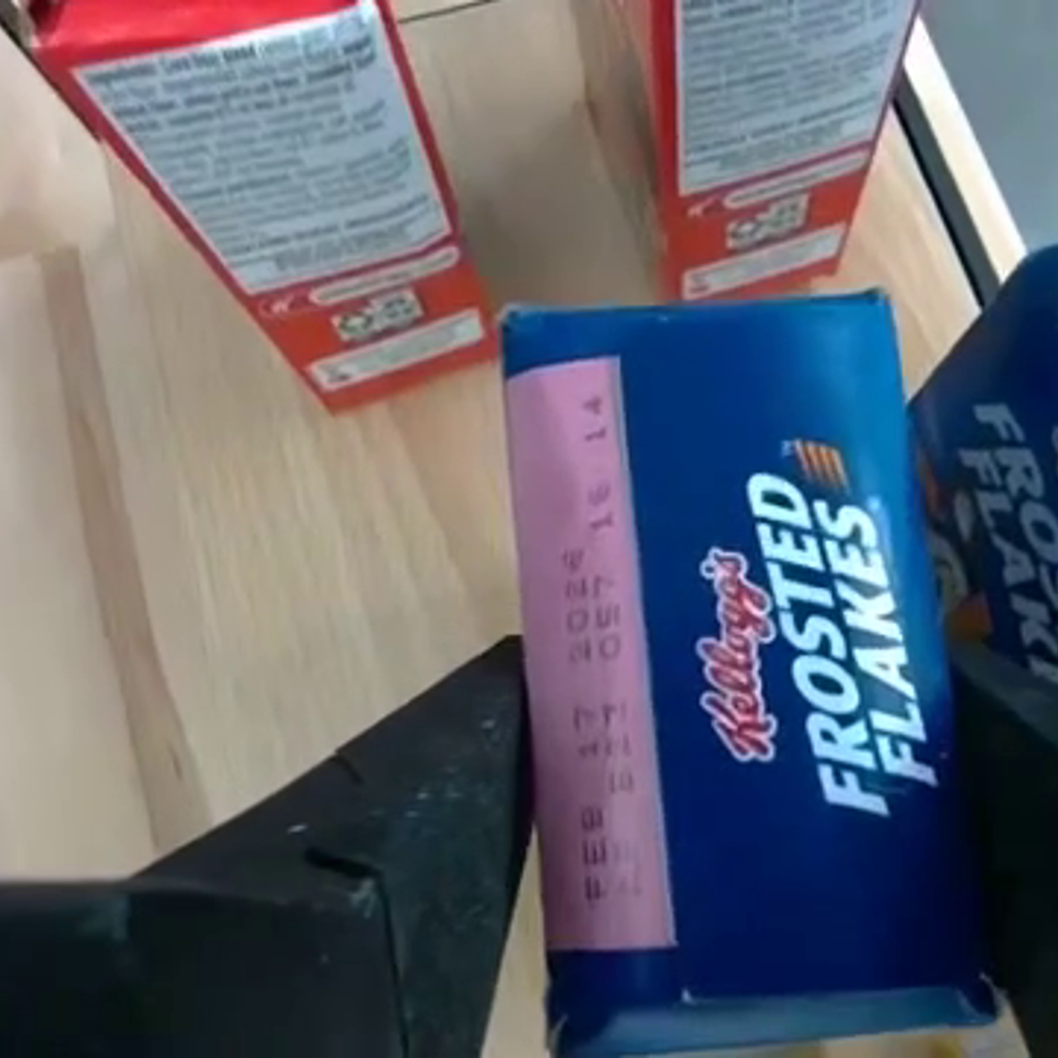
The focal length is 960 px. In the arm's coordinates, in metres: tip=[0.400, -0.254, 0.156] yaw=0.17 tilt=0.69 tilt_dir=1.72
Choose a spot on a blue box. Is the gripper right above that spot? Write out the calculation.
Blue box: pixel (727, 739)
Going straight down, the gripper lands at: (755, 685)
Error right in the picture ≈ -0.004 m
Error up in the picture ≈ -0.008 m
Picture right, in the arm's axes = (cos(yaw), sin(yaw)) = (cos(0.17), sin(0.17)) = (0.986, 0.169)
Picture up, in the arm's axes = (-sin(yaw), cos(yaw)) = (-0.169, 0.986)
Move = error right · picture right + error up · picture up = -0.004 · (0.986, 0.169) + (-0.008) · (-0.169, 0.986) = (-0.003, -0.009) m
Goal = tip + move = (0.400, -0.254) + (-0.003, -0.009) = (0.397, -0.263) m
Distance to move = √((-0.003)² + (-0.009)²) = 0.009 m
Lined up (within 0.02 m)? 0.009 < 0.02, so yes
